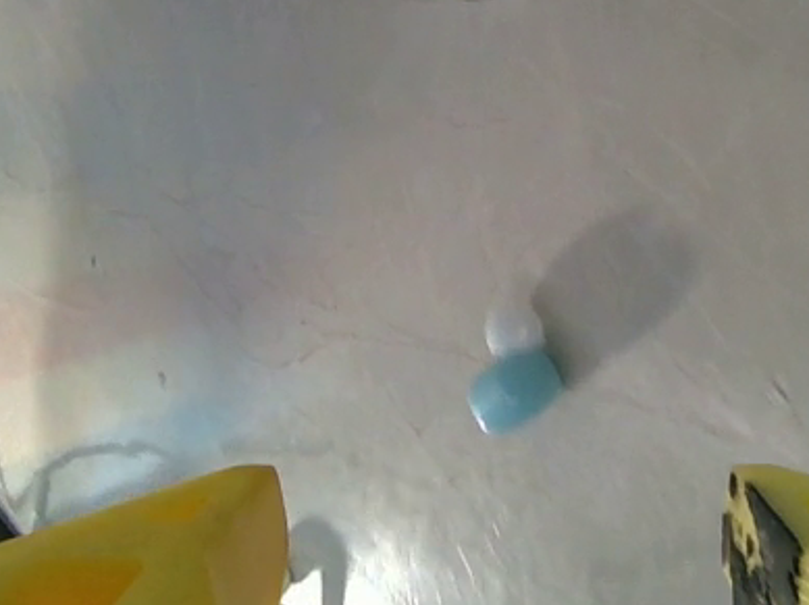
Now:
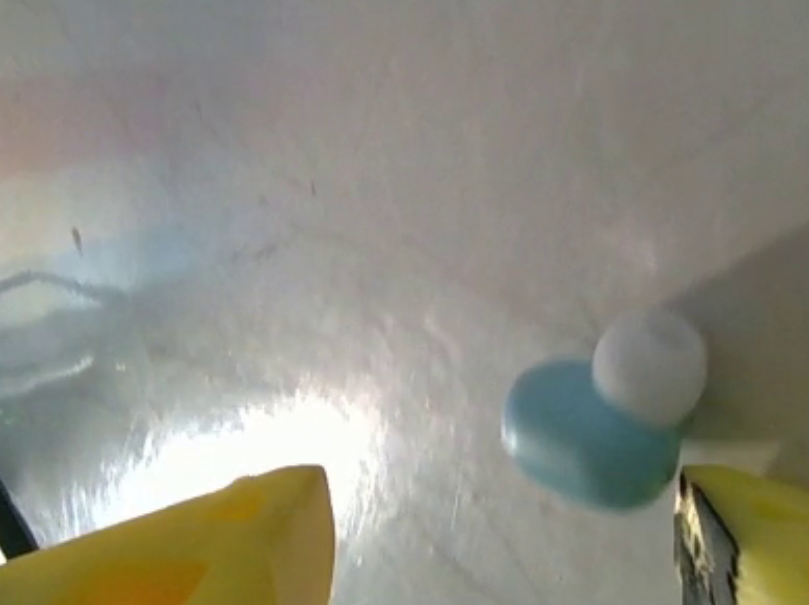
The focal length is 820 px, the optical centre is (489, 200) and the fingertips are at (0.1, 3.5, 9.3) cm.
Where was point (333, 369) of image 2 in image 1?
[355, 427]
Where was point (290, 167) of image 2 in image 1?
[319, 295]
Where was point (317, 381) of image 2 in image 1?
[345, 444]
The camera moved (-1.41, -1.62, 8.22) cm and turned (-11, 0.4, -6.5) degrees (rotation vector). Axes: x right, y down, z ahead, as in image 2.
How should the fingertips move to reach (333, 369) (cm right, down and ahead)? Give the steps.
In image 1: (355, 427)
Lens distortion: small
Corrected for the turn = (355, 427) rotated by (11, -0.4, 6.5) degrees = (338, 248)
Disparity in y = 248 - 369 = -121 px
Pixels from centre = 248 - 200 = 48 px
Depth = (focal length × move down - pixels from centre × move ahead) / disparity = (820 × (-1.62) - 48 × 8.22) / (-121) = (-1328.4 - 394.56) / (-121) = -1722.96 / (-121) = 14.2 cm
Right of the camera = (x - centre x) × depth / focal length = (333 - 489) × 14.2 / 820 = -2.7 cm
Down from the camera = (y - centre y) × depth / focal length = (369 - 200) × 14.2 / 820 = 2.9 cm
From the fingertips = (right, down, depth) - fingertips = (-2.7, 2.9, 14.2) - (0.1, 3.5, 9.3) = (-2.8, -0.6, 4.9) cm
Between the fingers? no
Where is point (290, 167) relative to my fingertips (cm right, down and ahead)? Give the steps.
In image 1: (319, 295)
Lens distortion: small
Corrected for the turn = (319, 295) rotated by (11, -0.4, 6.5) degrees = (313, 117)
Disparity in y = 117 - 167 = -50 px
Pixels from centre = 117 - 200 = -83 px
Depth = (focal length × move down - pixels from centre × move ahead) / disparity = (820 × (-1.62) - (-83) × 8.22) / (-50) = (-1328.4 - (-682.26)) / (-50) = -646.14 / (-50) = 12.9 cm
Right of the camera = (x - centre x) × depth / focal length = (290 - 489) × 12.9 / 820 = -3.1 cm
Down from the camera = (y - centre y) × depth / focal length = (167 - 200) × 12.9 / 820 = -0.5 cm
From the fingertips = (right, down, depth) - fingertips = (-3.1, -0.5, 12.9) - (0.1, 3.5, 9.3) = (-3.2, -4.0, 3.6) cm
Between the fingers? no
